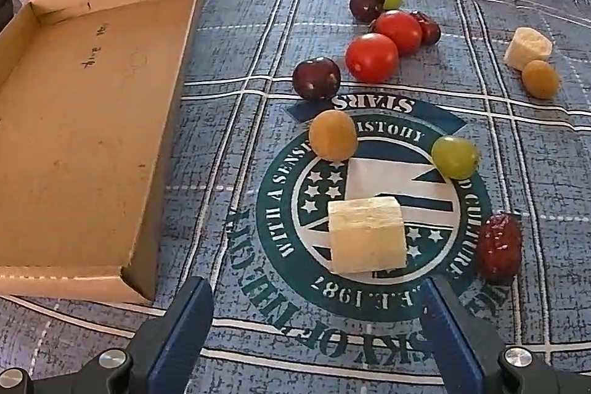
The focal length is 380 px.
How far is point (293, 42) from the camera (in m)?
0.268
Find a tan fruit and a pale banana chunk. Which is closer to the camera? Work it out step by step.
Tan fruit: at (333, 134), depth ≈ 19.1 cm
Pale banana chunk: at (366, 233), depth ≈ 15.2 cm
Depths: 15.2 < 19.1
Closer to the camera: pale banana chunk
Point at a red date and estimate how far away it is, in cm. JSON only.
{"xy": [499, 245], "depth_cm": 15.3}
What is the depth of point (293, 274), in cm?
16.8
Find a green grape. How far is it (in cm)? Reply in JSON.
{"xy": [455, 156], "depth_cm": 18.3}
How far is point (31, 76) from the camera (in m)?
0.262
